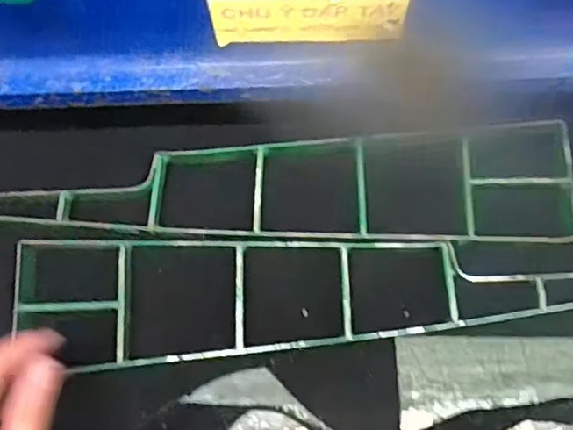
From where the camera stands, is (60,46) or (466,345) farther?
(466,345)

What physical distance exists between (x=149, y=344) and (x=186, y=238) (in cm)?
9.2

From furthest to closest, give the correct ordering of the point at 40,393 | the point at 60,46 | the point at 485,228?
the point at 485,228
the point at 60,46
the point at 40,393

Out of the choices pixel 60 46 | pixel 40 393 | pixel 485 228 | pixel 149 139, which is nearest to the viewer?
pixel 40 393

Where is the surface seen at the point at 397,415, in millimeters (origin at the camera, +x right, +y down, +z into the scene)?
(93, 168, 486)

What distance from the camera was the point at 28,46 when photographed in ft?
1.373

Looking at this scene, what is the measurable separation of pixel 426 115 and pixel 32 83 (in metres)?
0.383

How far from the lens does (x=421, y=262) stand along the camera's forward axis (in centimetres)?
49.6

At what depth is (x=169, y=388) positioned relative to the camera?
49.3 centimetres

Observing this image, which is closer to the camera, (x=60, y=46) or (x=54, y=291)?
(x=60, y=46)

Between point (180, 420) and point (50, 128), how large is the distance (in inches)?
11.78

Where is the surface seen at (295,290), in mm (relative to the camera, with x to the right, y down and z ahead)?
(8, 67, 515)

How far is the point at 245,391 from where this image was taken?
0.479 metres

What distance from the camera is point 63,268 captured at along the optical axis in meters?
0.515

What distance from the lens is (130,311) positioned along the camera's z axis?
1.575ft

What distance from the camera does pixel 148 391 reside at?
0.486 m

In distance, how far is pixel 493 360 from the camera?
0.480 m

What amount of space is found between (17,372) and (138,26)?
0.238 m

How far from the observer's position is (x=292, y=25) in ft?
1.302

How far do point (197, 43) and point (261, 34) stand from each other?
0.052 meters

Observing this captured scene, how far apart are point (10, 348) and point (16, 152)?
0.250m

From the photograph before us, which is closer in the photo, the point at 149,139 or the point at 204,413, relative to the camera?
the point at 204,413

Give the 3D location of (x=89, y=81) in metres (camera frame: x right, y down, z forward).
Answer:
(-0.143, -0.098, 0.438)
